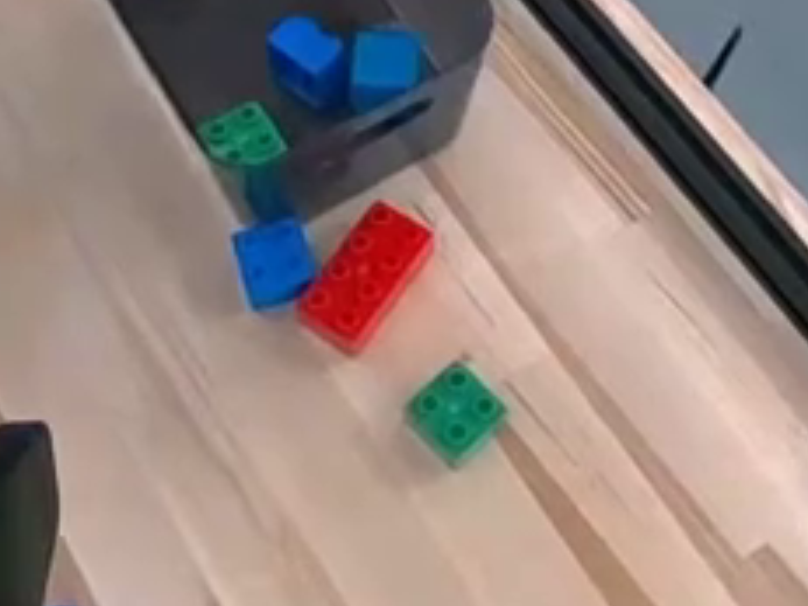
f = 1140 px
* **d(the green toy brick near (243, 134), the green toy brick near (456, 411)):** 16.0 cm
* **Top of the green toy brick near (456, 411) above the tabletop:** 2.1 cm
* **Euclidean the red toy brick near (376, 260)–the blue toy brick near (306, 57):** 10.3 cm
